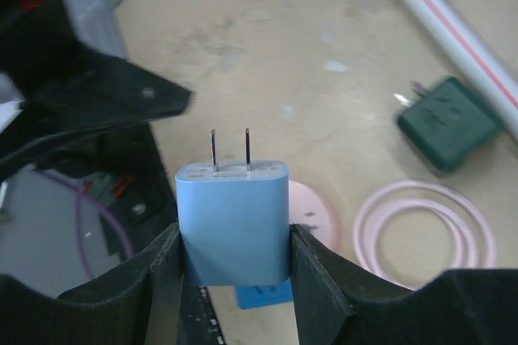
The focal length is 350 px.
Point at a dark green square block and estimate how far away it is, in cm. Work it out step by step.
Position in the image: (448, 124)
Edge pixels: (423, 94), (472, 150)
Apparent size = √((472 − 423)² + (150 − 94)²) = 74 px
Real size ≈ 5.4 cm
Depth = focal length × real size / apparent size = 350 × 5.4 / 74 = 25.5 cm
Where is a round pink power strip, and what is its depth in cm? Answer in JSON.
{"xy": [311, 214], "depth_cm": 33.4}
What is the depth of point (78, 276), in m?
0.511
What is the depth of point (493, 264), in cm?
28.2
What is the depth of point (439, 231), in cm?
30.5
